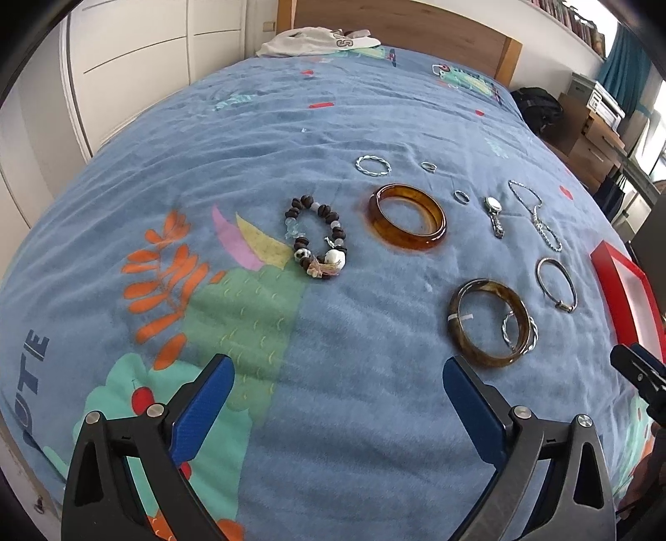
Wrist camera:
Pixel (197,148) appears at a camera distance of 26.0 centimetres.
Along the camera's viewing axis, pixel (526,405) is 13.8 centimetres out.
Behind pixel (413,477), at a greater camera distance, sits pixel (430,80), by 63.8 centimetres.
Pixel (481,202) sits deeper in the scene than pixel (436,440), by 13.3 centimetres.
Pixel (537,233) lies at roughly 24.4 centimetres from the camera.
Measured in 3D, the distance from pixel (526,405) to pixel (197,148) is 43.3 centimetres.
